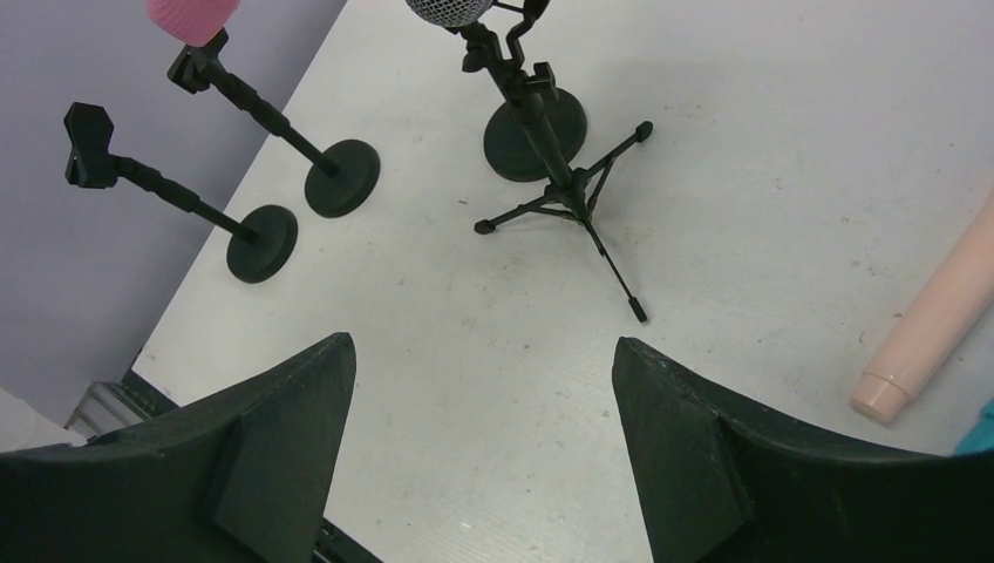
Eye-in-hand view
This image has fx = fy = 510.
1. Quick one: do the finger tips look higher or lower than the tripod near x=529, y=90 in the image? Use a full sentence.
In the image, the finger tips appear lower than the tripod near x=529, y=90.
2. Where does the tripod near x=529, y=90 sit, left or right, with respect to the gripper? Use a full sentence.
From the hand's current position, the tripod near x=529, y=90 is to the right.
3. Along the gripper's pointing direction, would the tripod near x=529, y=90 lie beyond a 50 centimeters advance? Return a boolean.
False
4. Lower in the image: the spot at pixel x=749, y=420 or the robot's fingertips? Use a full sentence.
In the image, the spot at pixel x=749, y=420 appears lower than the robot's fingertips.
